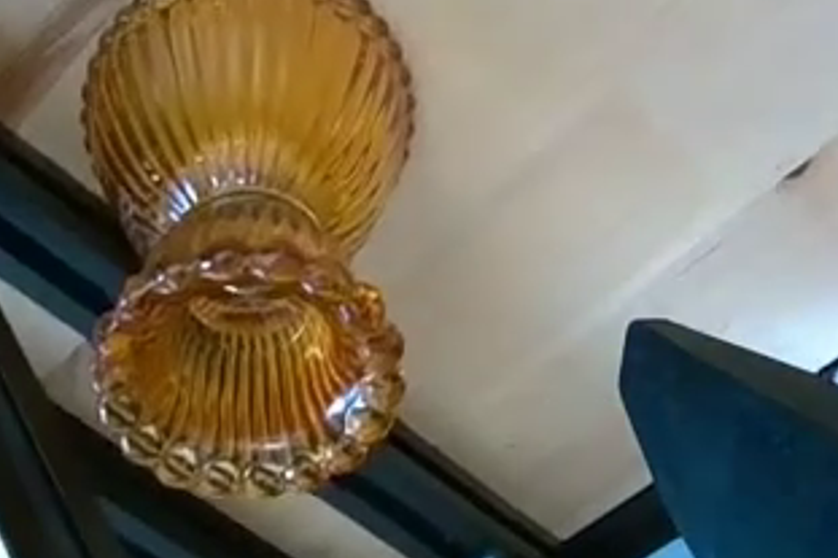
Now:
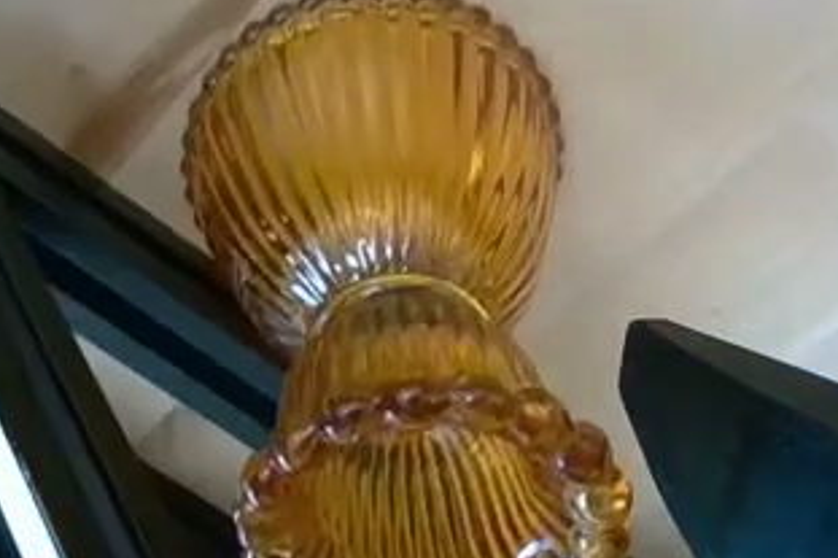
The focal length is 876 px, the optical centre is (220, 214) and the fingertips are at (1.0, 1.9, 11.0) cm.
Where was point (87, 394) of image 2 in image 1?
out of view
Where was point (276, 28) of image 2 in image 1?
out of view
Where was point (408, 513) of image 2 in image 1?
[242, 381]
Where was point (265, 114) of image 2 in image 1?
[148, 67]
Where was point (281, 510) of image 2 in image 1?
[131, 367]
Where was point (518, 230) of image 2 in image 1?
[368, 172]
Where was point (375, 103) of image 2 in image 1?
[242, 59]
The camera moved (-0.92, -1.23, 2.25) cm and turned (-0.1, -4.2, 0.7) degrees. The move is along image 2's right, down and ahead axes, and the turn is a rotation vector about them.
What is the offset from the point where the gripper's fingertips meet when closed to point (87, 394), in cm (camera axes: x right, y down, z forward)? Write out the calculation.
In image 1: out of view, so can't triangulate
Estimated depth ≈ 12.6 cm
Right of the camera = (x - centre x) × depth / focal length = (87 - 220) × 12.6 / 876 = -1.9 cm
Down from the camera = (y - centre y) × depth / focal length = (394 - 214) × 12.6 / 876 = 2.6 cm
Offset = (right, down, depth) - fingertips = (-1.9, 2.6, 12.6) - (1.0, 1.9, 11.0) = (-2.9, 0.7, 1.6) cm
Would closing now pinch that exact spot? maybe
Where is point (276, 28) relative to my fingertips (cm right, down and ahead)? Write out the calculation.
In image 1: out of view, so can't triangulate
Estimated depth ≈ 15.4 cm
Right of the camera = (x - centre x) × depth / focal length = (276 - 220) × 15.4 / 876 = 1.0 cm
Down from the camera = (y - centre y) × depth / focal length = (28 - 214) × 15.4 / 876 = -3.3 cm
Offset = (right, down, depth) - fingertips = (1.0, -3.3, 15.4) - (1.0, 1.9, 11.0) = (0.0, -5.2, 4.4) cm
Would closing now pinch that exact spot? no
